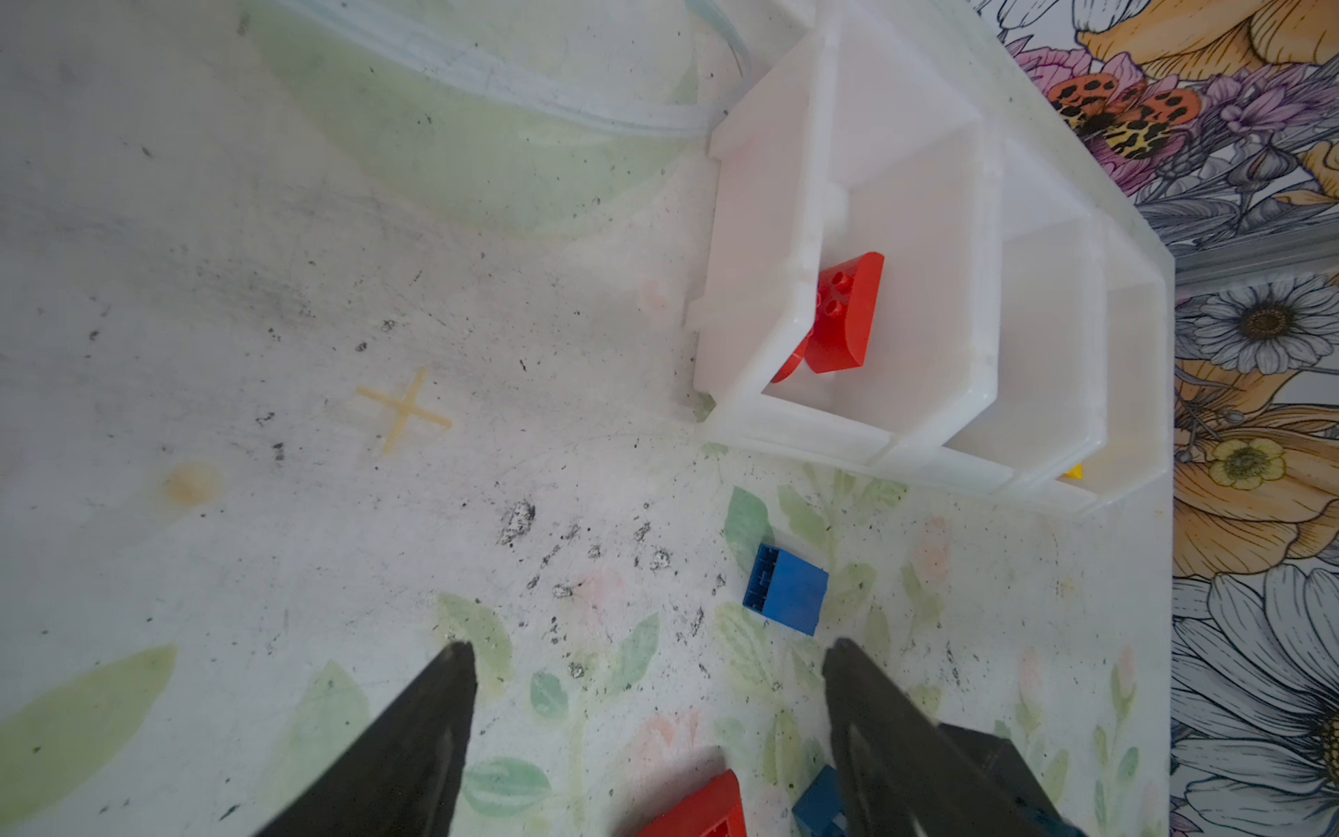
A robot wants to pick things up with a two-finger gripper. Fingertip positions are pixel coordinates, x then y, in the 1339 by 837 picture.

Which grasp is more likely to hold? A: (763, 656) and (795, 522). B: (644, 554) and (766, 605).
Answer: A

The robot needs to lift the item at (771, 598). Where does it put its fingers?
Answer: [[775, 642], [785, 536]]

